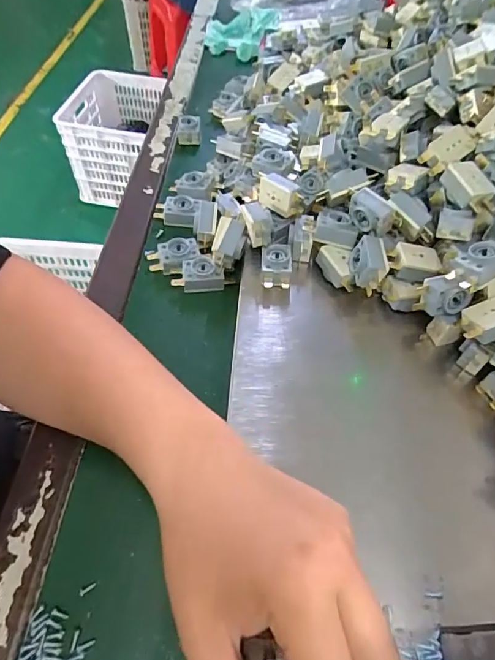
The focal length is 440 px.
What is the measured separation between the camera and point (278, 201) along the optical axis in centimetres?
39.6

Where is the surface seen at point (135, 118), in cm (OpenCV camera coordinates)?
(-47.8, -90.3, 185.8)

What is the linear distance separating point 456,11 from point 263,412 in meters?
0.519

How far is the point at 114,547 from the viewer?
285 mm

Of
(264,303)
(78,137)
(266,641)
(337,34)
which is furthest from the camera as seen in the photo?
(78,137)

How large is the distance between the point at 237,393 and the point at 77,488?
12.4 cm

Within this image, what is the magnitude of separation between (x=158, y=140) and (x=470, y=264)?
415mm

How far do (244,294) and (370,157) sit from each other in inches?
7.28

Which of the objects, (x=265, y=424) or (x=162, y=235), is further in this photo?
(x=162, y=235)

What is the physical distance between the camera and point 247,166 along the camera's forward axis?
444 millimetres

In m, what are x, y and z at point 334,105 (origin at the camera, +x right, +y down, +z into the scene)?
(0.100, -0.259, 0.494)

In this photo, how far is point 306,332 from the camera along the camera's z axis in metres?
0.363

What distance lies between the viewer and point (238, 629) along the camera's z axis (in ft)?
0.641

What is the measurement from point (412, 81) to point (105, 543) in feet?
1.660

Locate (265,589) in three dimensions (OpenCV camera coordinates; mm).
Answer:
(7, 104, 180)

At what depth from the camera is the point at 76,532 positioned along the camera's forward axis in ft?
0.955

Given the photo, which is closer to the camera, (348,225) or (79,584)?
(79,584)

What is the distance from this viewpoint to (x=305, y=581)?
0.174m

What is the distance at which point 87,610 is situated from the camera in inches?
10.51

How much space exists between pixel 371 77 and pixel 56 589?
54.6 cm

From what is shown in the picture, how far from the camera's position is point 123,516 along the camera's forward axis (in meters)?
0.296

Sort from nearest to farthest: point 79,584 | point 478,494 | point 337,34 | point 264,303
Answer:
point 79,584 → point 478,494 → point 264,303 → point 337,34
